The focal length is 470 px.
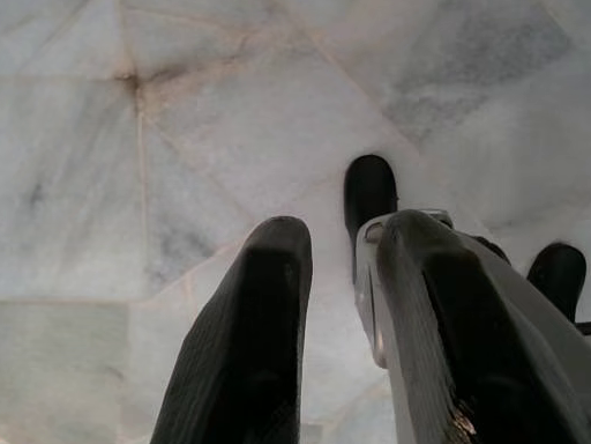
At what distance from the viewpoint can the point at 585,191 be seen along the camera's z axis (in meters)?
0.626

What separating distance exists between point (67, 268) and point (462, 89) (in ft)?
2.024

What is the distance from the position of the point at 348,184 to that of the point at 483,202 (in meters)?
0.188

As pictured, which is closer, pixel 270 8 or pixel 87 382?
pixel 270 8

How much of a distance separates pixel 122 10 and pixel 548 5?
0.580 metres

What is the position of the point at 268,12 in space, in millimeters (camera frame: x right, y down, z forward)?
(-37, -286, 628)

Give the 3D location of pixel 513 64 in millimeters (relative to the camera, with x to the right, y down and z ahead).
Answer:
(294, -213, 613)

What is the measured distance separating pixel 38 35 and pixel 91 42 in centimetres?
7.7

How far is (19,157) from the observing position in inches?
26.99

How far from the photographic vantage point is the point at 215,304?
0.237 feet

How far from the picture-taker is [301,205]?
658mm

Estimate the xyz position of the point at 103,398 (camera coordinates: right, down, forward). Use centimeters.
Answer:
(-28.5, 26.2, 71.9)

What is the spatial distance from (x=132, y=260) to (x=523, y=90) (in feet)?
1.957

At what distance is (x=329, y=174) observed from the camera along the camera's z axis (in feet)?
2.132

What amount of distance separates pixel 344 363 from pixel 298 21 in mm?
481

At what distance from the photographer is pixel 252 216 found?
66.5 cm

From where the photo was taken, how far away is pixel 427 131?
63.2cm

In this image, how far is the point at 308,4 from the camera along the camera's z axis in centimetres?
62.2

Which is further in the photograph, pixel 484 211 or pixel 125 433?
pixel 125 433

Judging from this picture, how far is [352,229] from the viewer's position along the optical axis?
640mm

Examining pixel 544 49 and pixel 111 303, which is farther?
pixel 111 303
